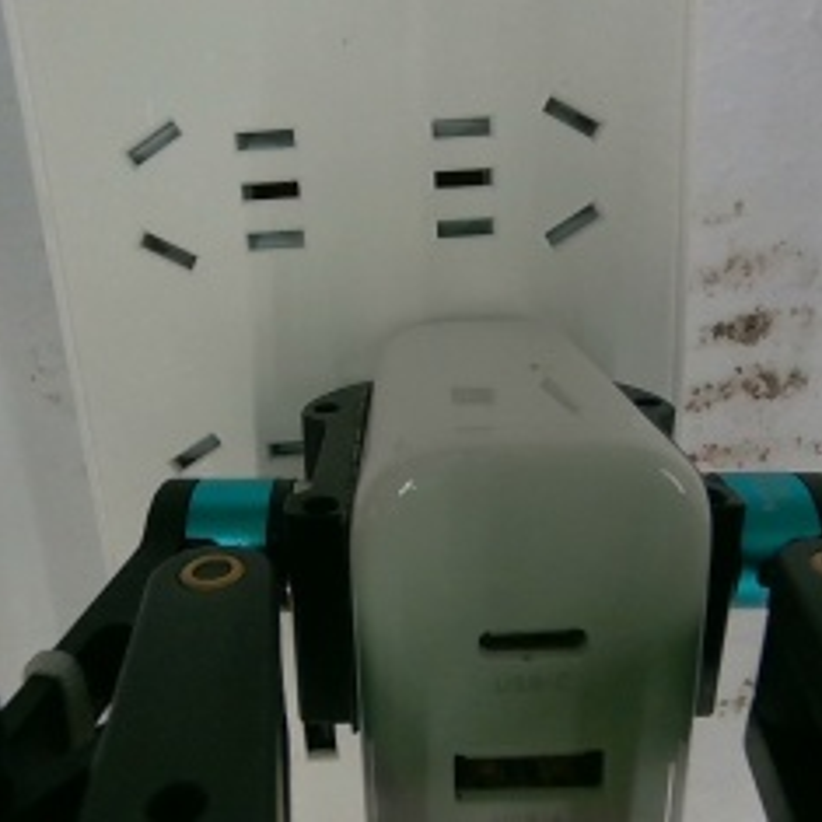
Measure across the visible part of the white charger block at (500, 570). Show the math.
Actual size ≈ 3.0 cm
Endpoints: (355, 570), (708, 570)
Size in pixels = 708 − 355 = 353 px
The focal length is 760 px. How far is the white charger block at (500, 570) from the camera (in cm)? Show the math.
Distance = focal length × actual size ÷ size in pixels = 760 × 3.0 ÷ 353 = 6.5 cm
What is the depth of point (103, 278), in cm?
10.2
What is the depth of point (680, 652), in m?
0.065
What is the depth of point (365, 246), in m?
0.102
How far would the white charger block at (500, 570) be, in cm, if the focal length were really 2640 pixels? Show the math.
Distance = focal length × actual size ÷ size in pixels = 2640 × 3.0 ÷ 353 = 22.4 cm
